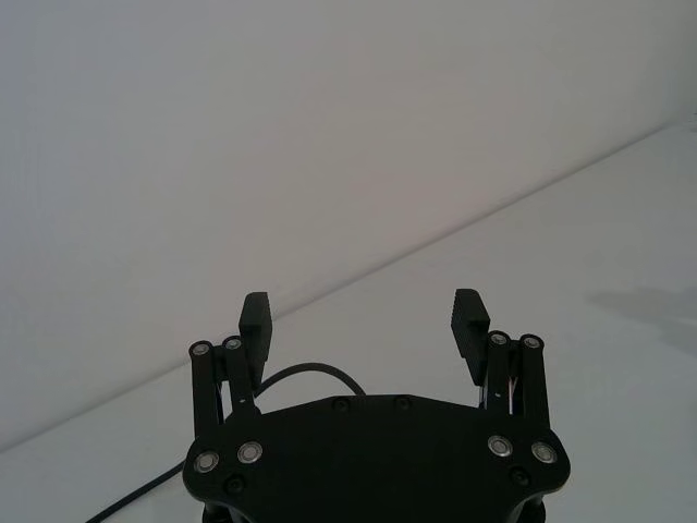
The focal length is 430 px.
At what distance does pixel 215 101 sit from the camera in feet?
1.117

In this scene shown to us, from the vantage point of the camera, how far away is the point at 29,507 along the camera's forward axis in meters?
0.342

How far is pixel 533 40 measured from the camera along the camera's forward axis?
0.511 metres

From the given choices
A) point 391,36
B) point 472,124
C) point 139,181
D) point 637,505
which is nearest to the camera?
point 637,505

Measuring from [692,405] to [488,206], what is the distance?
0.329 meters

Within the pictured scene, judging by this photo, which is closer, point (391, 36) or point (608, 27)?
point (391, 36)

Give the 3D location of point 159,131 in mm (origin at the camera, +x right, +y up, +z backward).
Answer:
(-144, 101, -327)

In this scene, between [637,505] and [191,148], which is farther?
[191,148]

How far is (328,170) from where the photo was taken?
1.381 feet

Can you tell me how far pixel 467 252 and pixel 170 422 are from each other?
374mm

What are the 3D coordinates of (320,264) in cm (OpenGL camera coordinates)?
(-2.9, -0.1, -46.8)

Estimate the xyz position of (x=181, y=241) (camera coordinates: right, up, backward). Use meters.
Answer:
(-0.147, 0.020, -0.379)

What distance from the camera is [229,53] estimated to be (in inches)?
13.16

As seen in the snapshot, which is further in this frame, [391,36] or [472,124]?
[472,124]

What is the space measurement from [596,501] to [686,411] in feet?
0.353

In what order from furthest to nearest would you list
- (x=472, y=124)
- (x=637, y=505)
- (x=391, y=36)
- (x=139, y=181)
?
(x=472, y=124) > (x=391, y=36) > (x=139, y=181) > (x=637, y=505)

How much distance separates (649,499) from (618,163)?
1.832ft

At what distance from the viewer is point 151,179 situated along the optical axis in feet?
1.115

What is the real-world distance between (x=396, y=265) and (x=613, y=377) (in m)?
0.260

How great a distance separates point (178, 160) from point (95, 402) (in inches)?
10.03

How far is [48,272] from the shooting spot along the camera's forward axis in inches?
13.31

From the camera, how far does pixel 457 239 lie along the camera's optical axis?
0.559 metres

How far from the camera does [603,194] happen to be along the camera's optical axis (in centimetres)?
59.2
